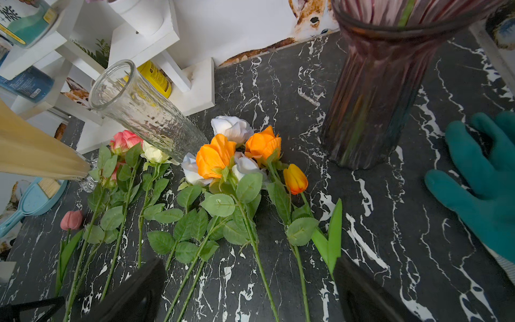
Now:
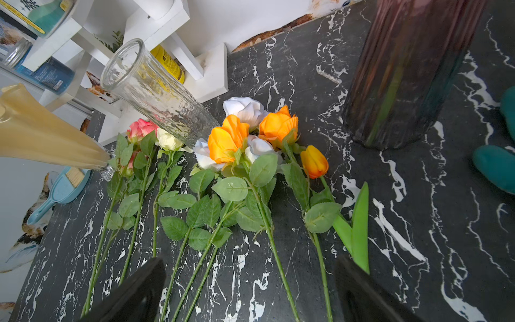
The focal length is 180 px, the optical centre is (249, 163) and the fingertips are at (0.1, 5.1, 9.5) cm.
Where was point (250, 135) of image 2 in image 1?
[237, 151]
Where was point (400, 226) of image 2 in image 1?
[367, 238]
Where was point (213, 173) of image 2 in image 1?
[200, 188]
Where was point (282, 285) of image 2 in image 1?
[266, 295]
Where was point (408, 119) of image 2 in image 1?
[375, 143]
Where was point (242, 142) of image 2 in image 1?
[229, 160]
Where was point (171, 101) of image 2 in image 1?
[161, 119]
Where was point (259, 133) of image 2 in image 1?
[245, 150]
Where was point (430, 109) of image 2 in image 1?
[392, 136]
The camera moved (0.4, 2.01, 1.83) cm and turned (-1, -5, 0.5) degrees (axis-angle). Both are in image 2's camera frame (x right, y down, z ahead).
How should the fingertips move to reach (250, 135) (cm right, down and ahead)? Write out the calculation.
Match in image 1: (237, 151)
Lens distortion: small
With the camera's turn undone = (237, 151) rotated by (1, 5, -0.5) degrees = (253, 148)
Shift in y = 148 - 135 = 13 px
Pixels from centre = 148 - 163 = -15 px
Depth = (focal length * move down - pixels from centre * move ahead) / shift = (180 * 2.01 - (-15) * 1.83) / 13 = (361.8 - (-27.45)) / 13 = 389.25 / 13 = 29.9 cm
Right of the camera ~ 0.1 cm
Down from the camera ~ -4.3 cm
Offset = (right, down, depth) - fingertips = (0.1, -4.3, 29.9) - (0.1, 5.1, 9.5) = (0.0, -9.4, 20.4) cm
Would the fingertips close on that exact spot? no
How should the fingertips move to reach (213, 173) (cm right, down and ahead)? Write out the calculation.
Match in image 1: (200, 188)
Lens distortion: small, but non-square pixels can throw off triangulation
Estimated depth ~ 31.0 cm
Right of the camera = (x - centre x) * depth / focal length = (213 - 249) * 31.0 / 180 = -6.2 cm
Down from the camera = (y - centre y) * depth / focal length = (173 - 163) * 31.0 / 180 = 1.7 cm
Offset = (right, down, depth) - fingertips = (-6.2, 1.7, 31.0) - (0.1, 5.1, 9.5) = (-6.3, -3.4, 21.5) cm
Would the fingertips close on that exact spot? no
